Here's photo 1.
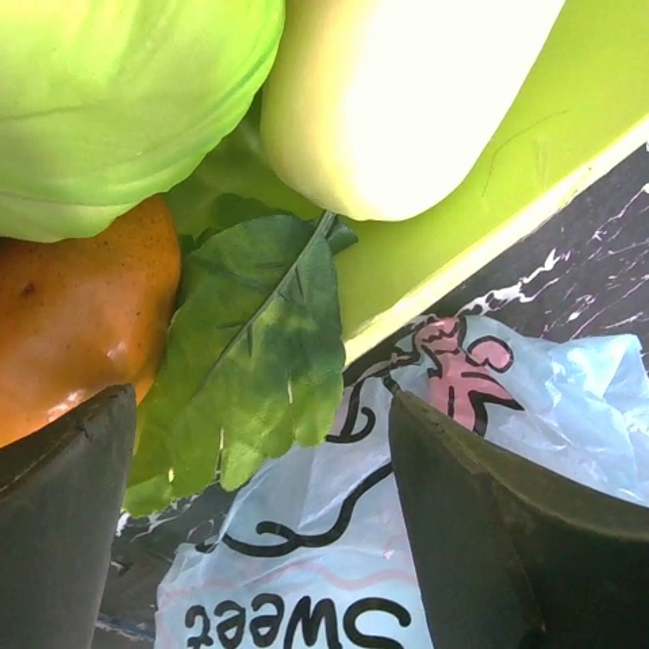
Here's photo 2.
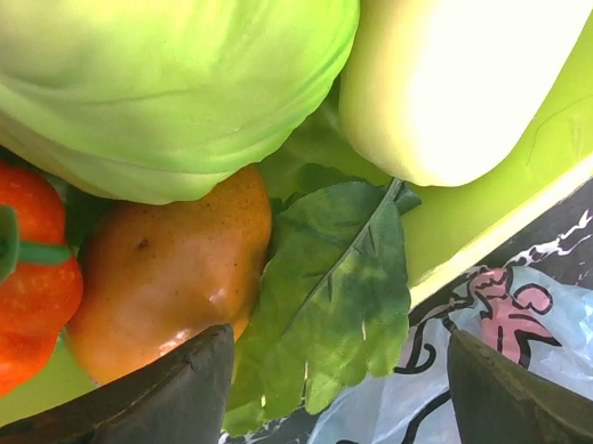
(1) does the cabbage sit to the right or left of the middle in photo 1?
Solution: left
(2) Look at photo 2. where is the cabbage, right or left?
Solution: left
